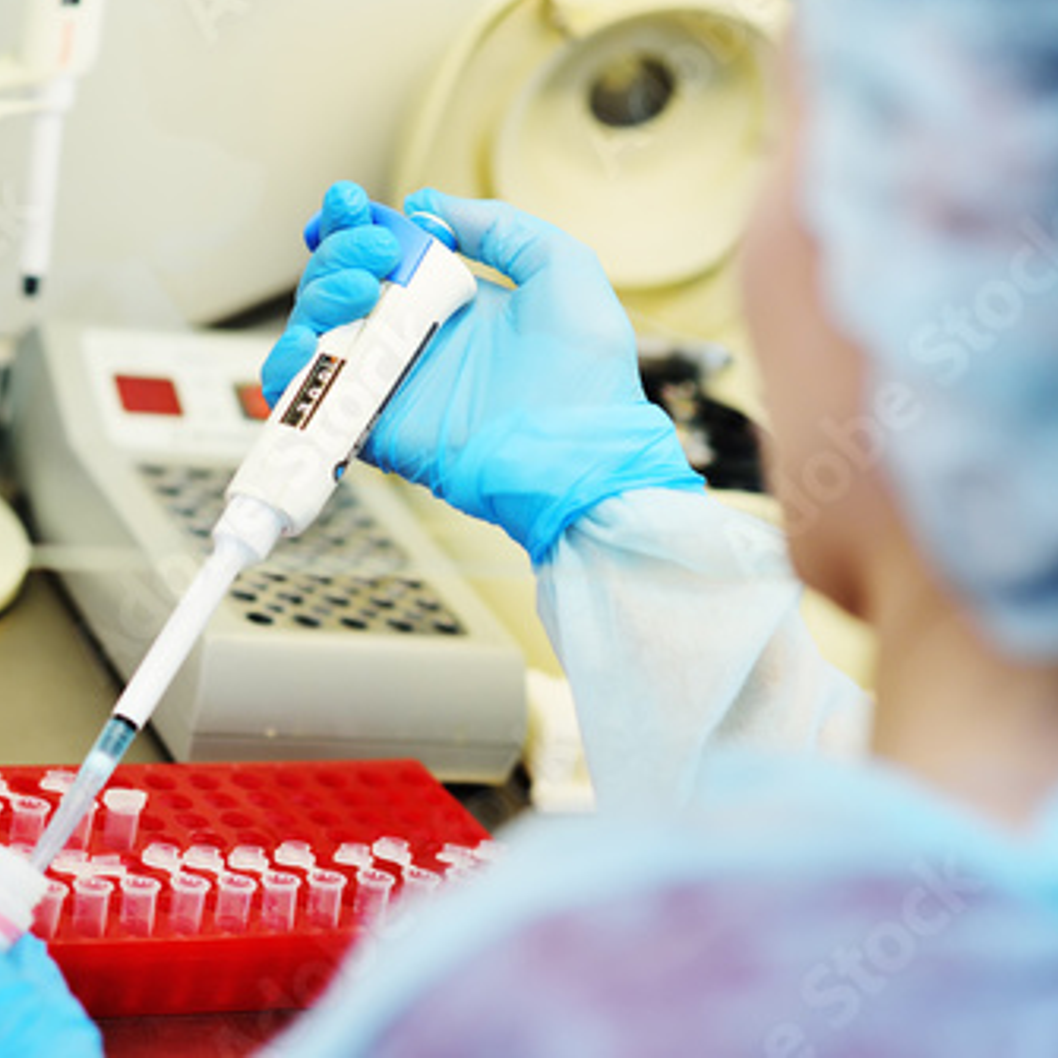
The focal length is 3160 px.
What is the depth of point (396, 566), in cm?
117.7
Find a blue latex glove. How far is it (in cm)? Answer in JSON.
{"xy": [497, 371], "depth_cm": 100.2}
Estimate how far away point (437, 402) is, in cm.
100.0
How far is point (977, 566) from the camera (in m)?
0.669
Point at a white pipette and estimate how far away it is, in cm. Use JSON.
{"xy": [254, 525], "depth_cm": 91.0}
